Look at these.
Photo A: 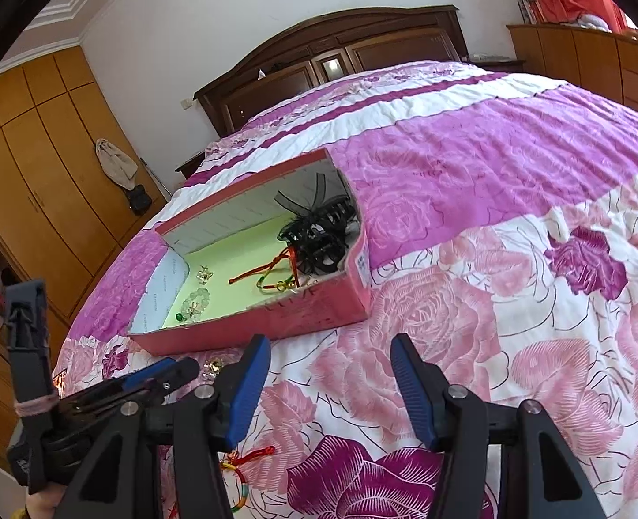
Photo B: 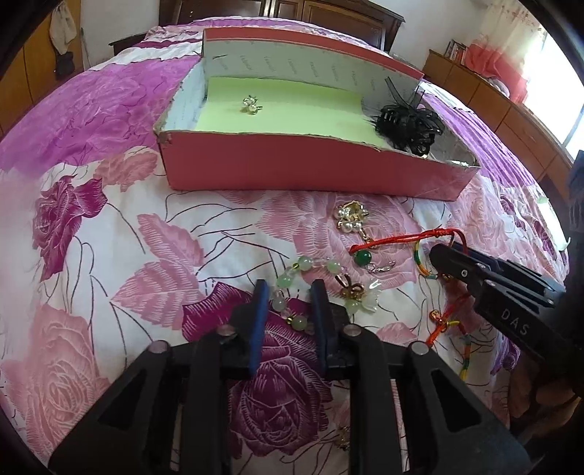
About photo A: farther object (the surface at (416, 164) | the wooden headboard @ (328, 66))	the wooden headboard @ (328, 66)
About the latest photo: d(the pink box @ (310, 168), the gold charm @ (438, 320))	13 centimeters
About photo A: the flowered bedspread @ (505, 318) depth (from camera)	14 centimeters
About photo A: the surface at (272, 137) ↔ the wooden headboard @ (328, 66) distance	106 centimeters
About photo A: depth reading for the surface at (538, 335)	12 centimeters
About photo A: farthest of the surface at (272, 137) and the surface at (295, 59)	the surface at (295, 59)
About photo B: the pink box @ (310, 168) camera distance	13 centimeters
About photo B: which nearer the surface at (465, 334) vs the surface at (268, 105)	the surface at (465, 334)
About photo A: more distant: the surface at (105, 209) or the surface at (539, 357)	the surface at (105, 209)
